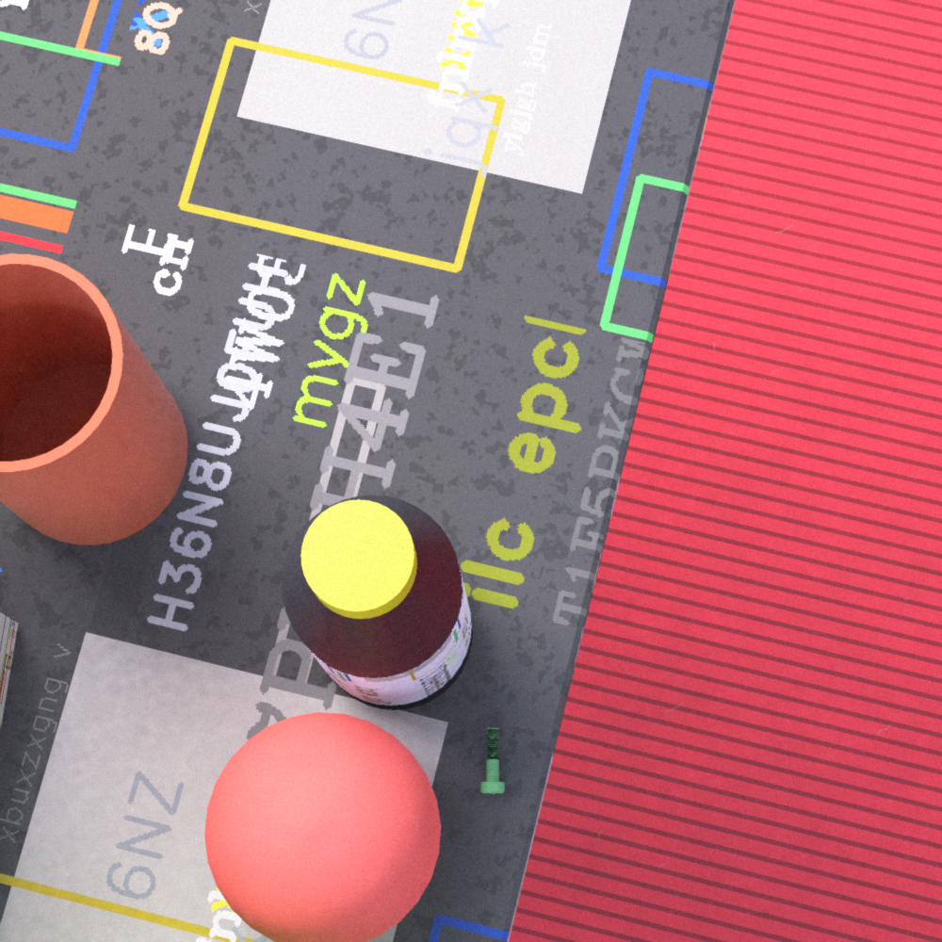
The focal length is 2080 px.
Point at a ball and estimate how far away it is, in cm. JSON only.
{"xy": [322, 830], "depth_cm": 60.2}
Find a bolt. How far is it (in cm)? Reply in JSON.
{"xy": [493, 765], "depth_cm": 67.0}
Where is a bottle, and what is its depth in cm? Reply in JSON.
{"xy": [380, 601], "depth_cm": 54.8}
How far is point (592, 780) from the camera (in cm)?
158.5
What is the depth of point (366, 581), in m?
0.549
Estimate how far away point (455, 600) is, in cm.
58.9
